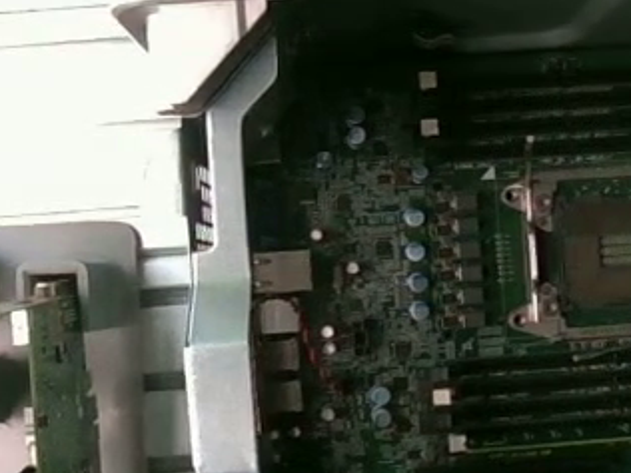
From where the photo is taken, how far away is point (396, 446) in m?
0.348

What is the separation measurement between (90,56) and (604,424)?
0.291 m

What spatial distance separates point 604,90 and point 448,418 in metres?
0.161

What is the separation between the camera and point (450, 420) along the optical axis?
1.083 ft

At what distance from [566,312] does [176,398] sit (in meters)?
0.185

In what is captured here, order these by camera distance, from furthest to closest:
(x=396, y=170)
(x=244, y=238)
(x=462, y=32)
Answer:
(x=396, y=170), (x=462, y=32), (x=244, y=238)

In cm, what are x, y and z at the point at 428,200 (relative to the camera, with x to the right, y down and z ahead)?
(5.1, -1.6, 35.2)

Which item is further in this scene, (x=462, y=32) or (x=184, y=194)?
(x=462, y=32)

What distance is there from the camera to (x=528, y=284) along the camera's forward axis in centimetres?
34.6

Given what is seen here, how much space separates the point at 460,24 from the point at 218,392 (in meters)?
0.194

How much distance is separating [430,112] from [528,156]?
0.050 m

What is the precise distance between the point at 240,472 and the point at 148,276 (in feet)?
0.619

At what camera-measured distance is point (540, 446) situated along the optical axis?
13.31 inches

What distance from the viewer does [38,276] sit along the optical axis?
33.4 centimetres

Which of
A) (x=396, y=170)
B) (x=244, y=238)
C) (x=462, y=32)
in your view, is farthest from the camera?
(x=396, y=170)

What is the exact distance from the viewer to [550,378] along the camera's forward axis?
34.2 centimetres

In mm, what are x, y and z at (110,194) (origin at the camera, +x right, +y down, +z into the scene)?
(-95, -19, 379)

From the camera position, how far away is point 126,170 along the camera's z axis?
379 millimetres

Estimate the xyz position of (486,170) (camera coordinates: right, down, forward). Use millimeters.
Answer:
(77, -29, 351)

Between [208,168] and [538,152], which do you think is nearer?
[208,168]

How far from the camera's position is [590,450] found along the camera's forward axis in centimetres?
34.0

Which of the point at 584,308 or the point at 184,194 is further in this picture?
the point at 584,308

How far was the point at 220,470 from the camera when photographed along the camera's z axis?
0.663 ft
